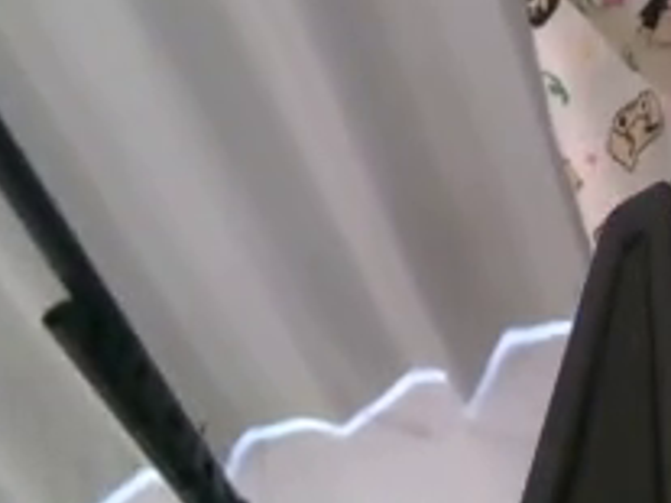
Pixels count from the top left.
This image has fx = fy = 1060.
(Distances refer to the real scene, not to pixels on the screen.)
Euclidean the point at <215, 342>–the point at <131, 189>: 1 foot
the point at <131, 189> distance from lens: 4 feet
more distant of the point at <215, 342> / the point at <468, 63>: The point at <215, 342>
